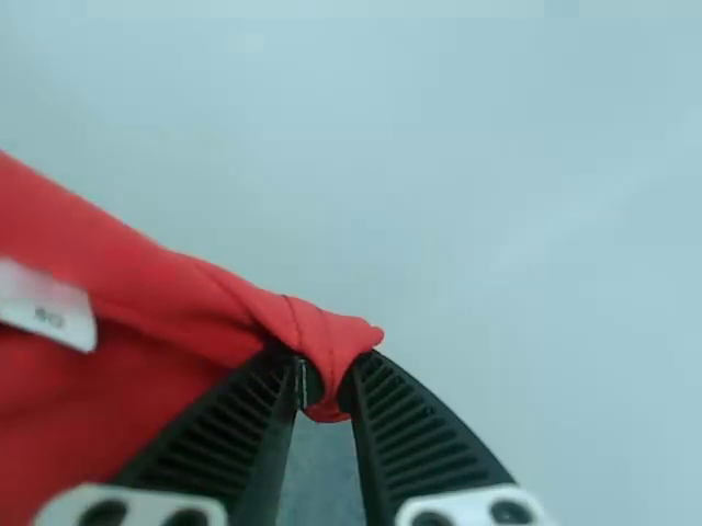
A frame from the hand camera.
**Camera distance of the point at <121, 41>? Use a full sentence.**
From where the picture was taken, the point at <121, 41> is about 36.5 cm away.

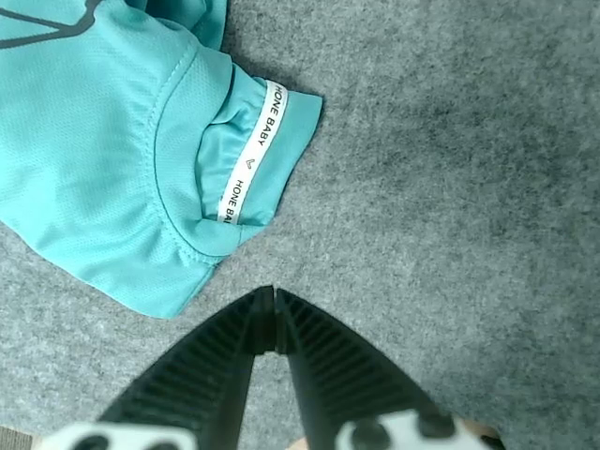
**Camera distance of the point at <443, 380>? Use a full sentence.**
From where the picture was taken, the point at <443, 380> is about 22.4 cm away.

